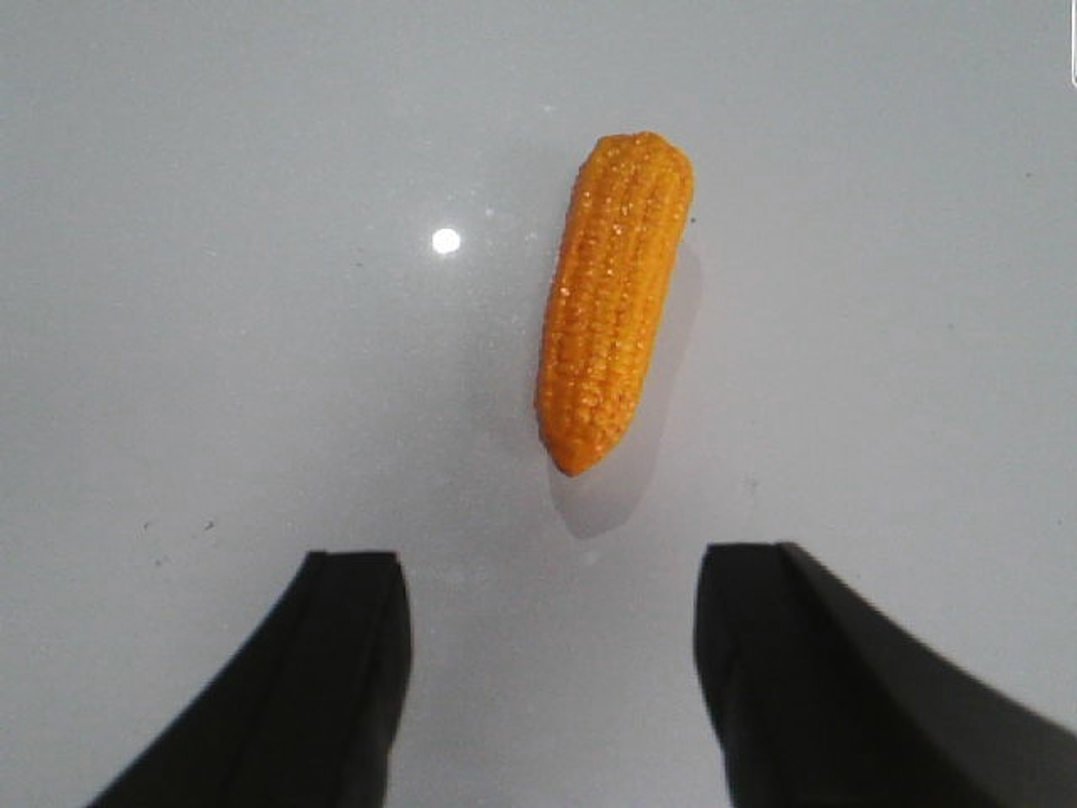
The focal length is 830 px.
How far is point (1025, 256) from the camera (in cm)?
34.2
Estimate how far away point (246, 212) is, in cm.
35.6
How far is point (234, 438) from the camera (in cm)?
31.8
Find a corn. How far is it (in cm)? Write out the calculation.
Pixel: (626, 217)
Edges: (563, 470), (647, 134)
Span in the image = sqrt((647 - 563)^2 + (470 - 134)^2) = 346 px
Actual span ≈ 13.3 cm
Distance from the camera = focal length * actual span / span in the image = 830 * 13.3 / 346 = 31.9 cm
